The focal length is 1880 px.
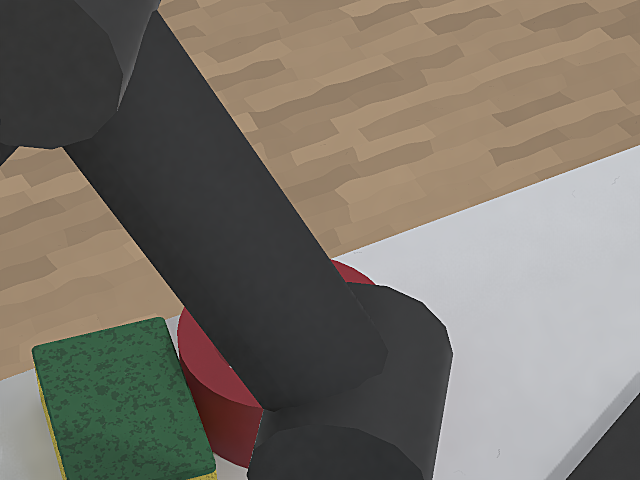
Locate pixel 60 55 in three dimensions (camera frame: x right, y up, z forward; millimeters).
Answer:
(-79, 56, 569)

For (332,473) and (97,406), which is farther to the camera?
(97,406)

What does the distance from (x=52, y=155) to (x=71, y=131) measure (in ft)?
5.64

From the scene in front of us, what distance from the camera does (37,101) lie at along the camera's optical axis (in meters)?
0.58

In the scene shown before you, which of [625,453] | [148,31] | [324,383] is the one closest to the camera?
[148,31]

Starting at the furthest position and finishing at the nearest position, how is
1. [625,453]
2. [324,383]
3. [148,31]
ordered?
[625,453], [324,383], [148,31]

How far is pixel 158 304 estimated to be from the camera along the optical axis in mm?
2093

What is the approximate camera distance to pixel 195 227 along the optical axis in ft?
2.05

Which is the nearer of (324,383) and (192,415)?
(324,383)

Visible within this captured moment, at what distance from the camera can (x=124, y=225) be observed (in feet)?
2.10

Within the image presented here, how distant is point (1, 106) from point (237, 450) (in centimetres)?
37.9

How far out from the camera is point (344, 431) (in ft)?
2.18

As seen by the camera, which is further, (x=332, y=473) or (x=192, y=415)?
(x=192, y=415)

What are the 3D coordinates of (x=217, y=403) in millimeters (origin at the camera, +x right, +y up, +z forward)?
(-50, -80, 916)

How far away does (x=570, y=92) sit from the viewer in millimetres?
2351

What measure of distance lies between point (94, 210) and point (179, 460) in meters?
1.34

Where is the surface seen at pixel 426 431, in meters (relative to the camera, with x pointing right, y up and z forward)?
(0.039, -0.070, 0.684)

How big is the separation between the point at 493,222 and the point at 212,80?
135.6 cm

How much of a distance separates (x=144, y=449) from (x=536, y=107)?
4.924 feet

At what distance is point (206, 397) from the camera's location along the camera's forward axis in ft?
3.02

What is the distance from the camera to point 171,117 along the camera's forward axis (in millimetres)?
607

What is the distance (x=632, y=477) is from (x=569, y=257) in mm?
179

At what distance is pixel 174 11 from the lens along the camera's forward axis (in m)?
2.50
